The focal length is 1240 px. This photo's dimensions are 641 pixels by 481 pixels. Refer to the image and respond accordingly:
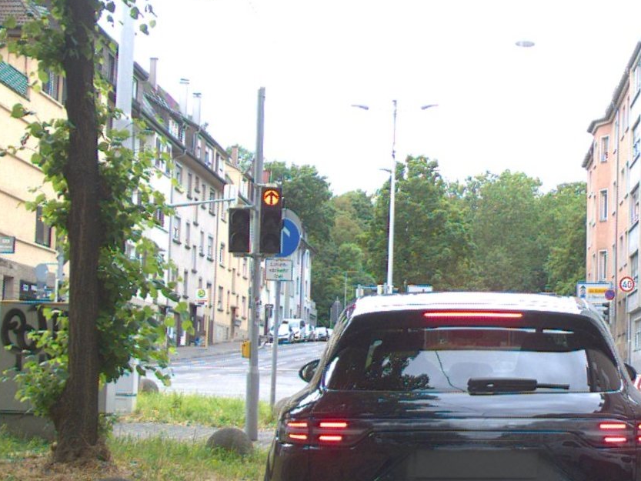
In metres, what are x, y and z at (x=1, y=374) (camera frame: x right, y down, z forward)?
(-3.18, 1.30, 13.04)

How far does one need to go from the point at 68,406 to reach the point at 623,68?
46.3 m

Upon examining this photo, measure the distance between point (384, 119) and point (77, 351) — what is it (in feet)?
125

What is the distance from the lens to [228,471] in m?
11.0

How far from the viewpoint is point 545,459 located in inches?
198

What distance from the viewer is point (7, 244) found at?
5081 centimetres

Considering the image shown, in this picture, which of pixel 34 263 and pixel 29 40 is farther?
pixel 34 263

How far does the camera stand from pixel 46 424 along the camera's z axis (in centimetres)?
1295

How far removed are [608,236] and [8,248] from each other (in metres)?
28.4

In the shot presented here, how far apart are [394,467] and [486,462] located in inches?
15.6

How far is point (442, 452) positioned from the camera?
5101mm

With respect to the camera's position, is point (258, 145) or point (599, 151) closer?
point (258, 145)

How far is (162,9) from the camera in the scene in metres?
10.7

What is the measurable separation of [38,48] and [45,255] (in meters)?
46.0

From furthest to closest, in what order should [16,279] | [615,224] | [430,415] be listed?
[615,224] → [16,279] → [430,415]

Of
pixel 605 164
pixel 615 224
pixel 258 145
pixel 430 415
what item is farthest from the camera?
pixel 605 164

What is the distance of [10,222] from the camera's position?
50.9 meters

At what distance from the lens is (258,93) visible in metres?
16.2

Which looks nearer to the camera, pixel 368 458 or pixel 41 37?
pixel 368 458

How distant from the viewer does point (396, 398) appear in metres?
5.14

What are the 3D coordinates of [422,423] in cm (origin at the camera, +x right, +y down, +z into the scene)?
(42, 73, 515)

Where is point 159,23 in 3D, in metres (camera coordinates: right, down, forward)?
(-1.32, -1.72, 10.78)

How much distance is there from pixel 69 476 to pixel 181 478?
2.94 ft
